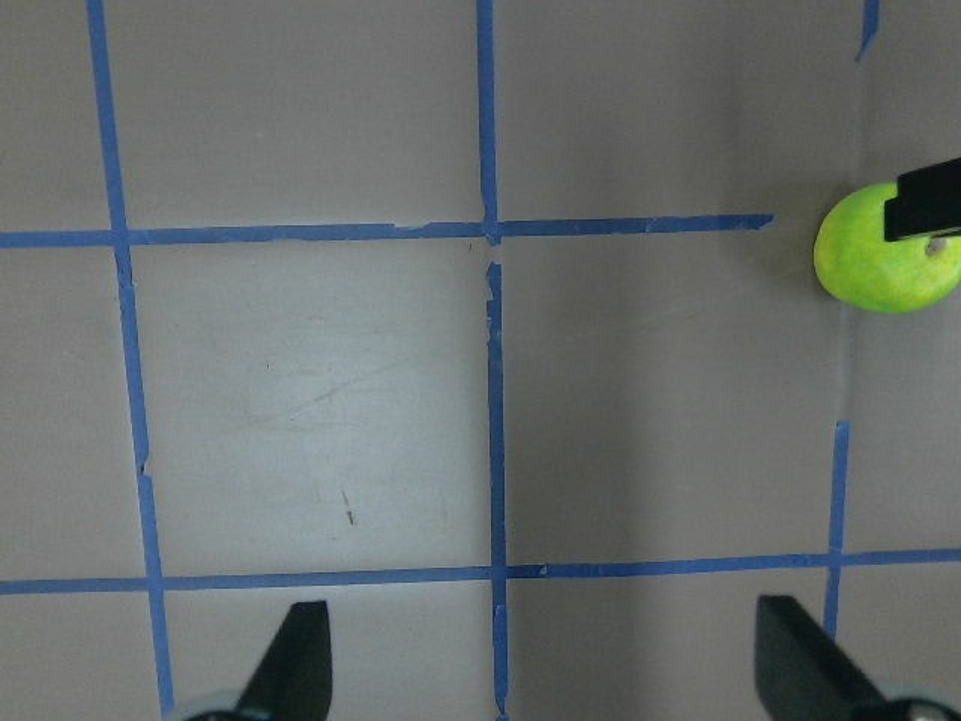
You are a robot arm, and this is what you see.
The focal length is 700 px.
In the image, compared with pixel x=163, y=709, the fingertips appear higher.
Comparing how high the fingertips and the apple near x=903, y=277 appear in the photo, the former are lower.
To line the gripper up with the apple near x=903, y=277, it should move 22.7 cm right and 7.9 cm up.
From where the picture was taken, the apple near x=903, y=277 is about 40.0 cm away.
